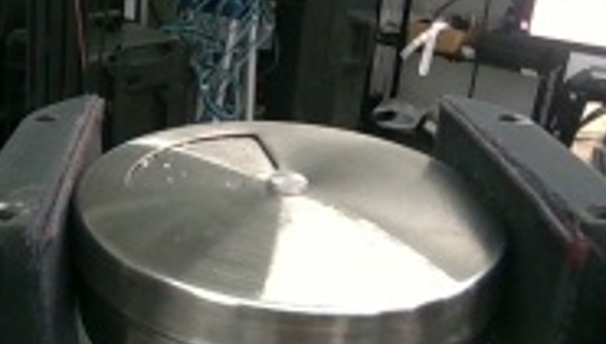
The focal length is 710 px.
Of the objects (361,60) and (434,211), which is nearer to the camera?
(434,211)

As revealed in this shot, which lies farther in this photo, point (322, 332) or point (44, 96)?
point (44, 96)

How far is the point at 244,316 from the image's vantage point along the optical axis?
0.068m

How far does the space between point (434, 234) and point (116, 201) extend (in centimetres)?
3.6

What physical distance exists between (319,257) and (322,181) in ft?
0.055

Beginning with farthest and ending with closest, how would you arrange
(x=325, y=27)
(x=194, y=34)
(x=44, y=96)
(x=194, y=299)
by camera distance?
(x=325, y=27) → (x=194, y=34) → (x=44, y=96) → (x=194, y=299)

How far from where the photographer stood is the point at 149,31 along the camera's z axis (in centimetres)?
201.9

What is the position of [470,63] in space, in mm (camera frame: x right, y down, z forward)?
(675, -450, 3017)

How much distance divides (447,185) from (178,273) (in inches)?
1.55

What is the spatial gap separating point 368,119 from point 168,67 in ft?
4.100

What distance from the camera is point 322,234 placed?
3.12 inches

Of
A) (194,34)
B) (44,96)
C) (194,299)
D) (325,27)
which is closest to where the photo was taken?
(194,299)

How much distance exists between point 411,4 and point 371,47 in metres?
0.827

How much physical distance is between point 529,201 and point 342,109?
2.325 metres

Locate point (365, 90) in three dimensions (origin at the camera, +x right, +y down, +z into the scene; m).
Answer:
(0.207, -0.286, 2.492)

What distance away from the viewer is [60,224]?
0.074 meters

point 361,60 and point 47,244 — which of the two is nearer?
point 47,244

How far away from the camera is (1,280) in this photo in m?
0.068

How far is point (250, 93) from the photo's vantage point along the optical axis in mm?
2291

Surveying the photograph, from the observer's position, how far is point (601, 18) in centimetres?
128.2

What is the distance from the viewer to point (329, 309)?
0.224 feet

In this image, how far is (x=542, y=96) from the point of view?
8.728ft

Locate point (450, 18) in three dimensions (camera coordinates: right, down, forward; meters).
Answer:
(0.593, -0.634, 2.975)
